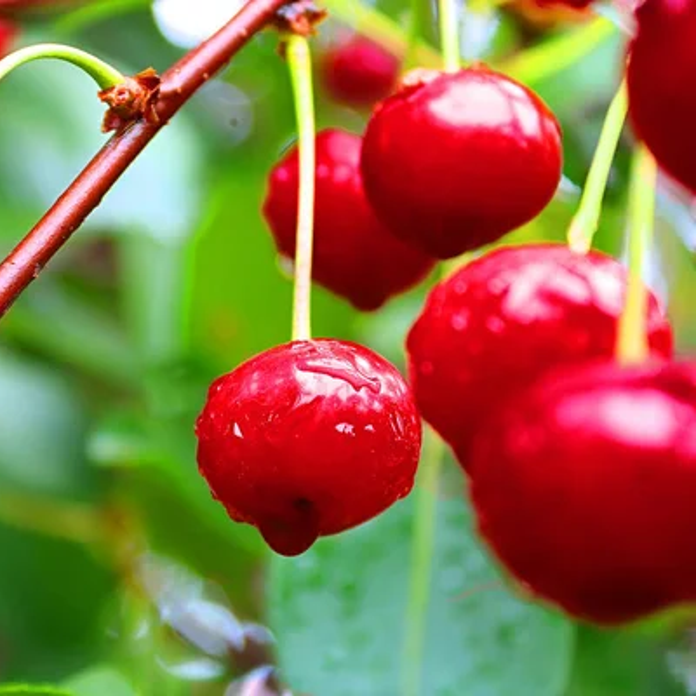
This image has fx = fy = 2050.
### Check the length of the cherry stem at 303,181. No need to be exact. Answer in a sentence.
That's around 3 cm.

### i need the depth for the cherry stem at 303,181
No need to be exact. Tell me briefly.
Somewhere near 18 cm.

